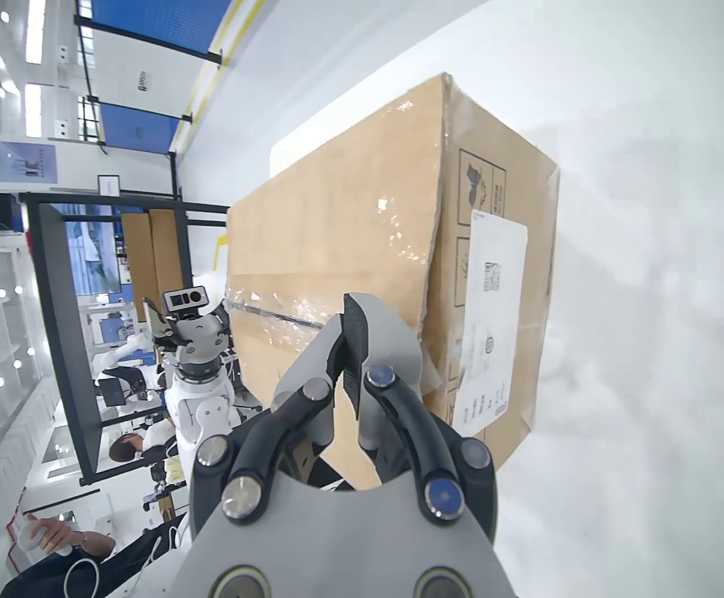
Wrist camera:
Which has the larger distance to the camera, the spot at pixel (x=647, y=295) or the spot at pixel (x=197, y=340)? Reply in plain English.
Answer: Of the spot at pixel (x=647, y=295) and the spot at pixel (x=197, y=340), the one with the larger depth is the spot at pixel (x=197, y=340).
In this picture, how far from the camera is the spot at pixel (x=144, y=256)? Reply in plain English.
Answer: The camera sees the spot at pixel (x=144, y=256) at a depth of 716 mm.
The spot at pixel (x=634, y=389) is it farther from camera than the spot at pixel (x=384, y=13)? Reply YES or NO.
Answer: NO
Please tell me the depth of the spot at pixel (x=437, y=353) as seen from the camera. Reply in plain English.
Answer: Seen from the camera, the spot at pixel (x=437, y=353) lies at a depth of 142 mm.
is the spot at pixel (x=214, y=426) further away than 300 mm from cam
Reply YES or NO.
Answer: YES
